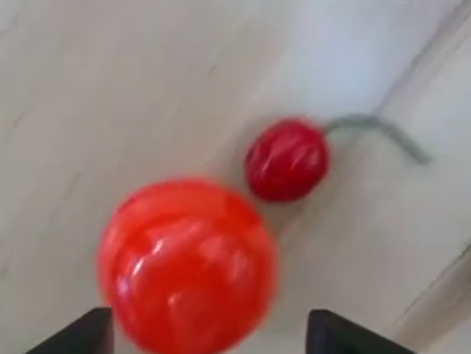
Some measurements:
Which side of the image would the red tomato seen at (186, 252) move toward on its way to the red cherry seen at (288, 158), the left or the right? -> Right.
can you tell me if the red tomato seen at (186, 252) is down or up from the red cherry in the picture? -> Down.
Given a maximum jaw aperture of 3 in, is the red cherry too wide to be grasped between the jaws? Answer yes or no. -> No.
